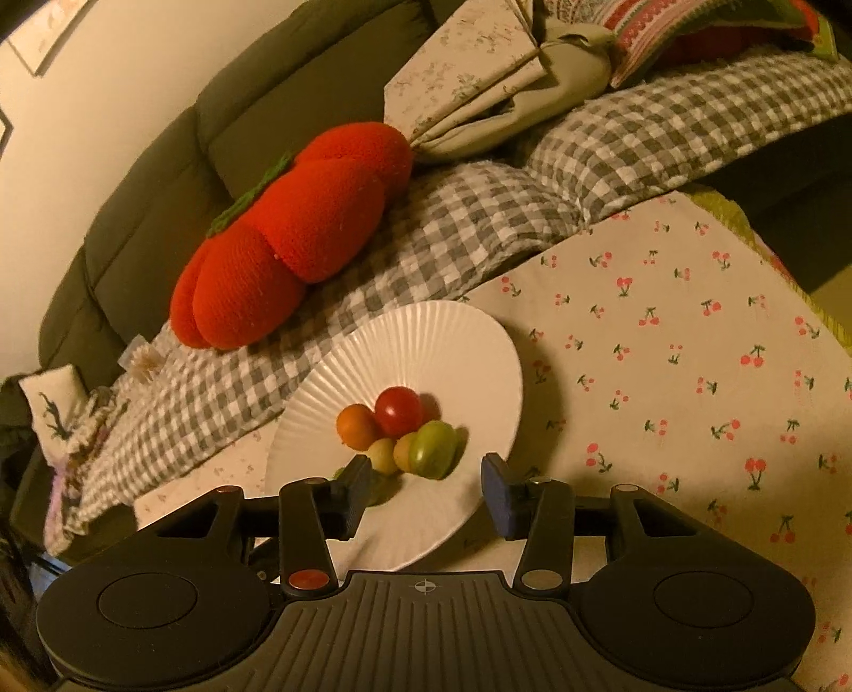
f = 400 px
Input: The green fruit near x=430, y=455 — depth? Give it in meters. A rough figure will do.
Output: 0.23 meters
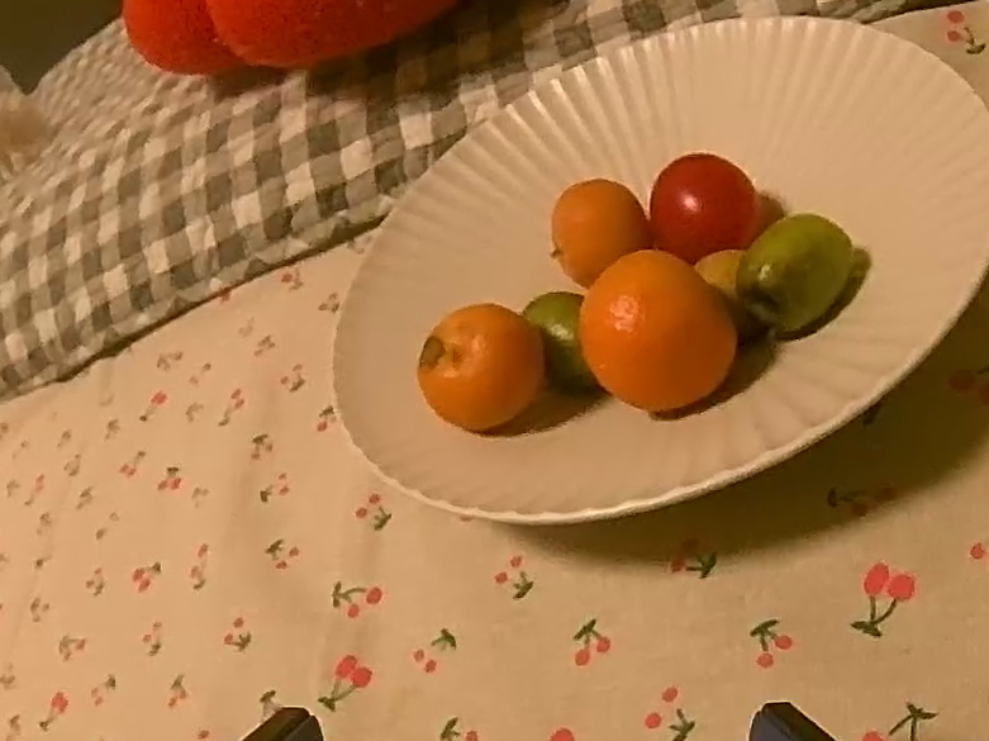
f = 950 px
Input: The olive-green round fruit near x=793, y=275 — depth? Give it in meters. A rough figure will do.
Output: 0.23 meters
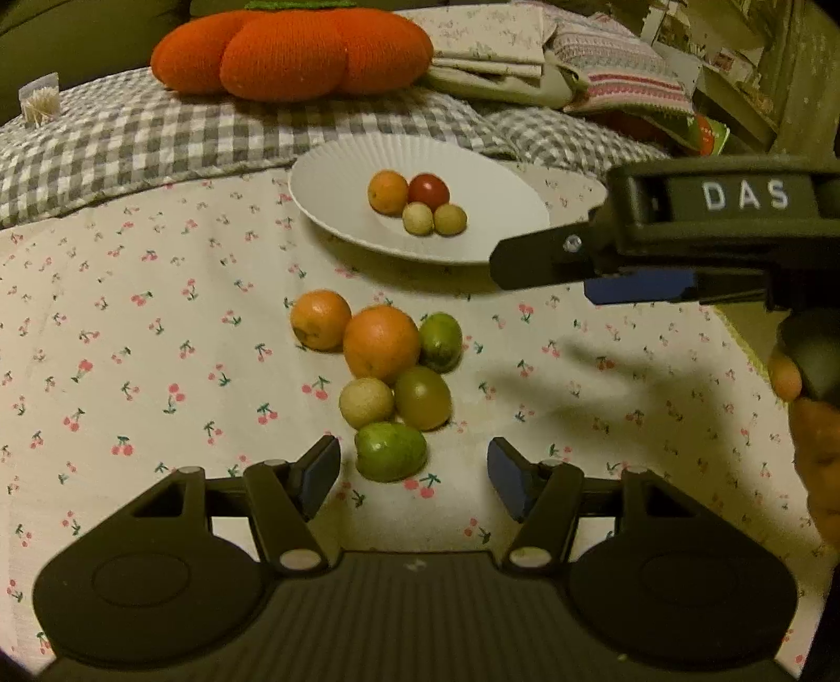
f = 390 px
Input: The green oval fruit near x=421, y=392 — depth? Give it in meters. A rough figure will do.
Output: 0.19 meters
